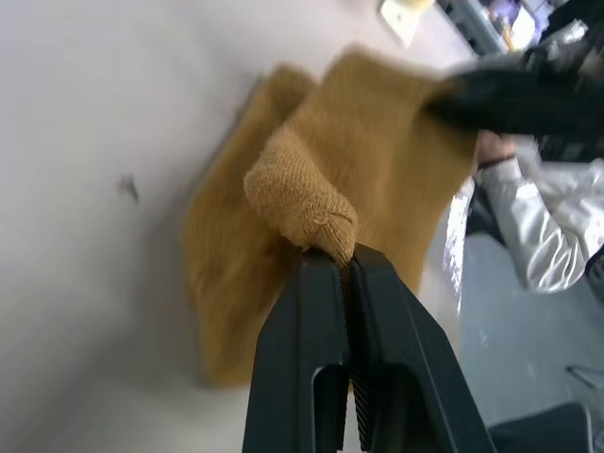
Operator: How far does the camera sit from the surface at column 214, row 184, in centimeters?
Robot: 13.4
Operator: From this vantage point, how far off is the surface at column 103, row 202, in centimeters?
Robot: 11.4
Operator: the surface at column 214, row 81 further from lens than the surface at column 41, row 341
(Y/N)
Robot: Y.
Operator: What's the distance to the surface at column 228, row 77 from the camera position, in centimeters?
Robot: 17.4
Operator: If you stretched a string from the surface at column 41, row 341 straight to the surface at column 214, row 81, how long would it be, in centimeters?
Robot: 12.4
Operator: Estimate the camera's range to the surface at column 147, row 208. Give it in centimeters.
Robot: 12.0
